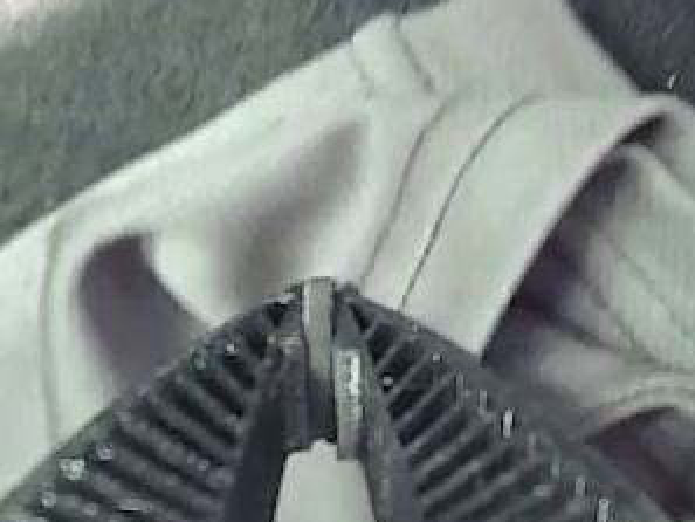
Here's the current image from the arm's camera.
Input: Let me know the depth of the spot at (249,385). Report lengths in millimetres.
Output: 112 mm.
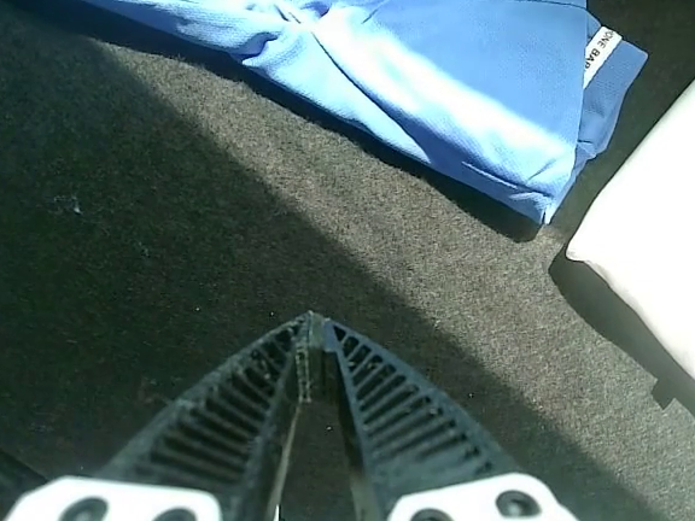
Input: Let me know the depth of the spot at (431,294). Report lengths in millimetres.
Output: 287 mm.
